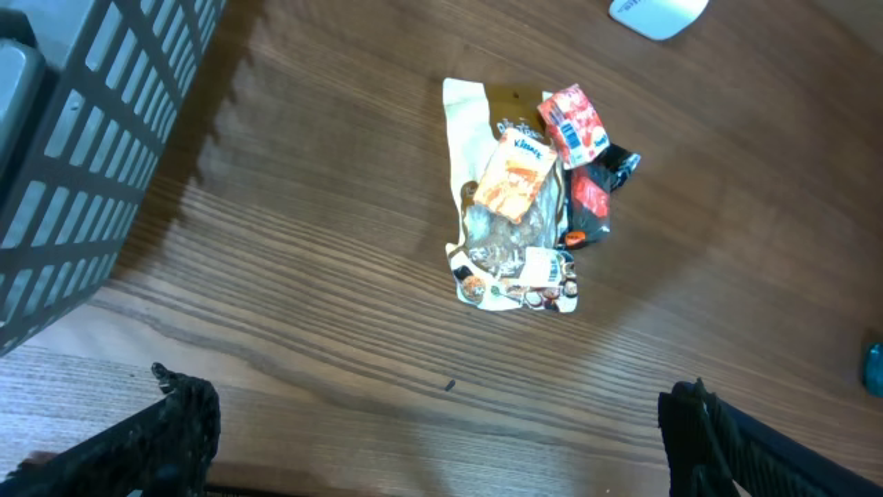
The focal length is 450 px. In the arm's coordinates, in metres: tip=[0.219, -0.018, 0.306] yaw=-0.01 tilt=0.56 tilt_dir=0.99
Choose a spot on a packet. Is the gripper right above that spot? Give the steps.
Packet: pixel (574, 129)
Spot straight below the gripper: (325, 288)
Offset right in the image ≈ 0.227 m
Offset up in the image ≈ 0.153 m
Image right, in the arm's axes = (cos(yaw), sin(yaw)) = (cos(-0.01), sin(-0.01)) = (1.000, -0.010)
Image up, in the arm's axes = (-sin(yaw), cos(yaw)) = (0.010, 1.000)
Move = offset right × image right + offset up × image up = 0.227 × (1.000, -0.010) + 0.153 × (0.010, 1.000) = (0.229, 0.151) m
Target = tip + move = (0.219, -0.018) + (0.229, 0.151) = (0.448, 0.133) m
Length of the move = √(0.229² + 0.151²) = 0.274 m
Lined up (within 0.02 m)? 0.274 ≥ 0.02, so no
